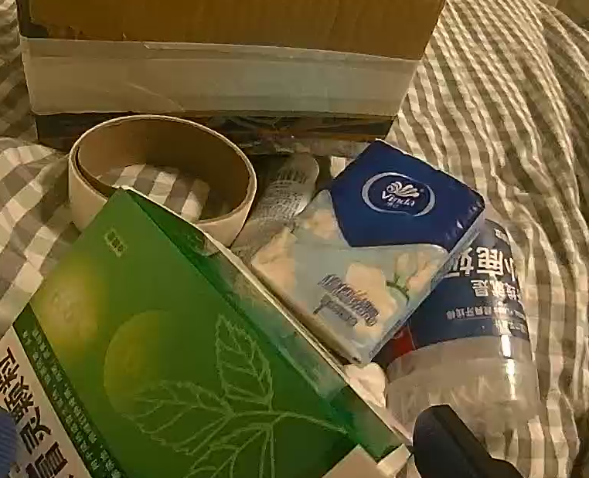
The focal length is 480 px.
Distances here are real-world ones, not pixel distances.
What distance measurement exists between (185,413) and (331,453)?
2.9cm

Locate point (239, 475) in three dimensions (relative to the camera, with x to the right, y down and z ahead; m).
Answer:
(-0.009, 0.043, 0.079)

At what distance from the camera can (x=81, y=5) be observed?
0.553ft

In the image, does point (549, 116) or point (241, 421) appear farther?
point (549, 116)

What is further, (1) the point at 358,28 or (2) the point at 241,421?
(1) the point at 358,28

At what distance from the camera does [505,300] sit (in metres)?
0.166

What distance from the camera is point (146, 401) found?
88mm

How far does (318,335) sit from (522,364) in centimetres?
8.6

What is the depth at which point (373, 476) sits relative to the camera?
0.237ft

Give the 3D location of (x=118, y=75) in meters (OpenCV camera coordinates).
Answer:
(-0.078, -0.077, 0.200)

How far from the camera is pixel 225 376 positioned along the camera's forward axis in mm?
86

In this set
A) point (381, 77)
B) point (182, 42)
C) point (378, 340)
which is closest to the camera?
point (378, 340)

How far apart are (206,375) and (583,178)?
359 millimetres

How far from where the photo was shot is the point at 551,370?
216mm

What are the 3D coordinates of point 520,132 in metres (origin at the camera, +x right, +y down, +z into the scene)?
(0.188, -0.088, 0.354)

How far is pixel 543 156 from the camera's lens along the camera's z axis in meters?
0.344

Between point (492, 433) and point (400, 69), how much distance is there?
0.618 feet

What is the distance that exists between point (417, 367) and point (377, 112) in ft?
0.531

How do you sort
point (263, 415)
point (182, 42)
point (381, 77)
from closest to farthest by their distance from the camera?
point (263, 415), point (182, 42), point (381, 77)

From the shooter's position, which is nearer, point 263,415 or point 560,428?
point 263,415

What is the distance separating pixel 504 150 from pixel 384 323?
26.2 cm

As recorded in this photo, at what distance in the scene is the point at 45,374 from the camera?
0.097m

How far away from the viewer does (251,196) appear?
7.95 inches
